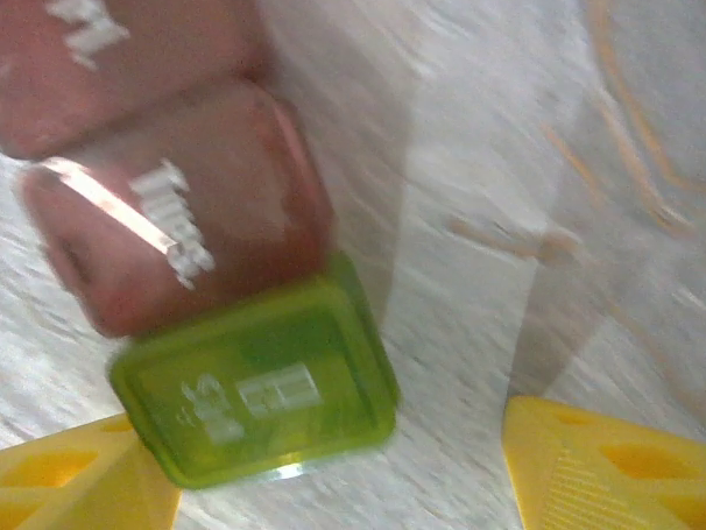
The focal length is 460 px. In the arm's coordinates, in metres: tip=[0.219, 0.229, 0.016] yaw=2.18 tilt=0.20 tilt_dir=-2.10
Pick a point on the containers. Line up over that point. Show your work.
Containers: at (200, 262)
Where the gripper would land: (348, 411)
Gap right in the image ≈ -0.018 m
Gap up in the image ≈ 0.041 m
Image right, in the arm's axes = (cos(yaw), sin(yaw)) = (cos(2.18), sin(2.18)) = (-0.572, 0.820)
Image up, in the arm's axes = (-sin(yaw), cos(yaw)) = (-0.820, -0.572)
Move = gap right × image right + gap up × image up = -0.018 × (-0.572, 0.820) + 0.041 × (-0.820, -0.572) = (-0.023, -0.038) m
Goal = tip + move = (0.219, 0.229) + (-0.023, -0.038) = (0.196, 0.191) m
Length of the move = √((-0.023)² + (-0.038)²) = 0.044 m
Lined up to begin with (within 0.02 m)? 0.044 ≥ 0.02, so no
